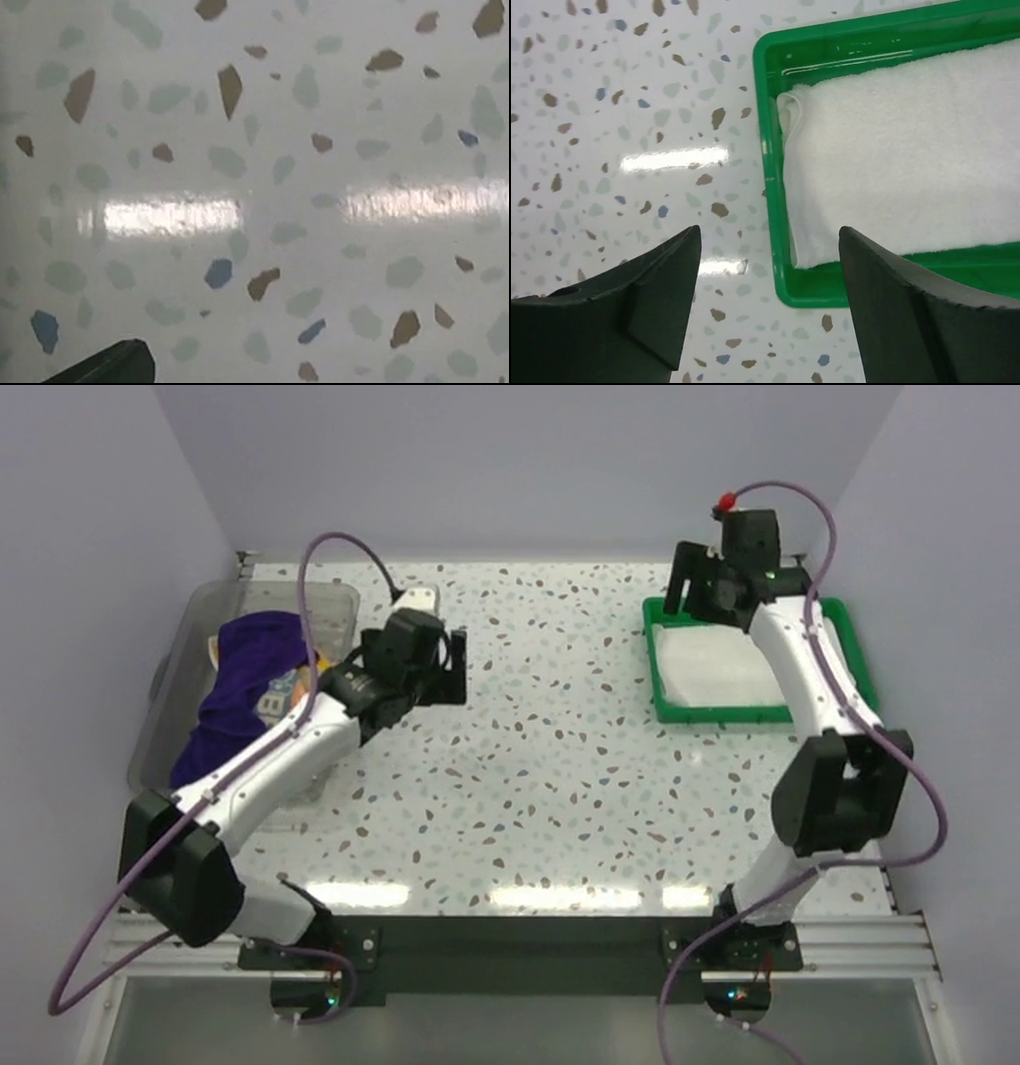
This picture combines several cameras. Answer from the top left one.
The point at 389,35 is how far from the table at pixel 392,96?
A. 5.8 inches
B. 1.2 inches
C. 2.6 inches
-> B.
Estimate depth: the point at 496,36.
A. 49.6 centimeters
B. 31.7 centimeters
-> B.
